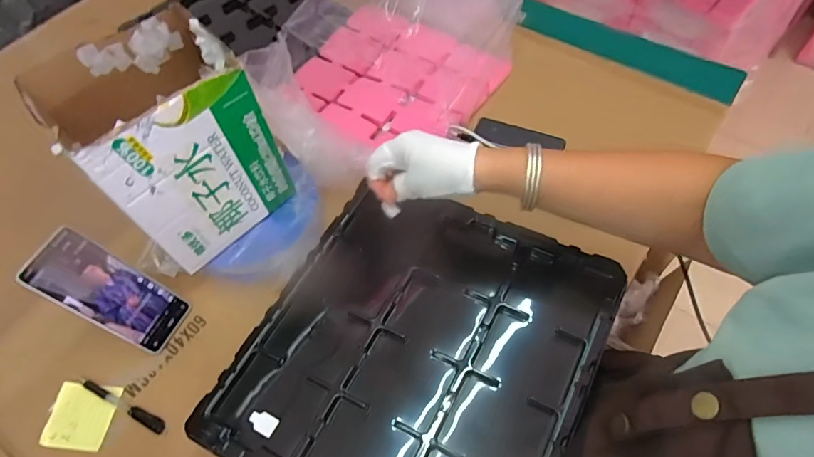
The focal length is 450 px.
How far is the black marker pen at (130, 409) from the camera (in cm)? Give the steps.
Opposite edges: (81, 383), (165, 429)
True size across the line of sight ≈ 11.4 cm
Size in pixels = √((165 − 81)² + (429 − 383)²) = 96 px
Distance = focal length × true size ÷ size in pixels = 450 × 11.4 ÷ 96 = 53.4 cm
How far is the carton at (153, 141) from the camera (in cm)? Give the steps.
Opposite edges: (80, 45), (237, 240)
True size across the line of sight ≈ 29.3 cm
Size in pixels = √((237 − 80)² + (240 − 45)²) = 250 px
Distance = focal length × true size ÷ size in pixels = 450 × 29.3 ÷ 250 = 52.7 cm
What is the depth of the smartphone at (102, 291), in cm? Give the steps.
Opposite edges: (36, 252), (175, 330)
True size across the line of sight ≈ 18.8 cm
Size in pixels = √((175 − 36)² + (330 − 252)²) = 159 px
Distance = focal length × true size ÷ size in pixels = 450 × 18.8 ÷ 159 = 53.2 cm
